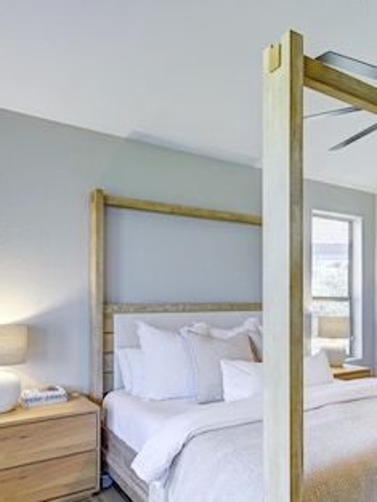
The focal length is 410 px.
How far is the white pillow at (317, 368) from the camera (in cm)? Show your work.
Edges: (314, 353), (321, 384)
Physical span ≈ 23.3 cm
Span in the image = √((321 − 314)² + (384 − 353)²) = 32 px
Depth = focal length × physical span ÷ span in the image = 410 × 23.3 ÷ 32 = 298.5 cm
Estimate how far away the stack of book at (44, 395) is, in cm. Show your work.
Edges: (20, 399), (68, 393)
Physical span ≈ 32.3 cm
Span in the image = √((68 − 20)² + (399 − 393)²) = 48 px
Depth = focal length × physical span ÷ span in the image = 410 × 32.3 ÷ 48 = 275.9 cm
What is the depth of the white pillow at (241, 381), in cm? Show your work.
Edges: (236, 360), (236, 400)
Physical span ≈ 26.6 cm
Span in the image = 400 − 360 = 40 px
Depth = focal length × physical span ÷ span in the image = 410 × 26.6 ÷ 40 = 272.6 cm
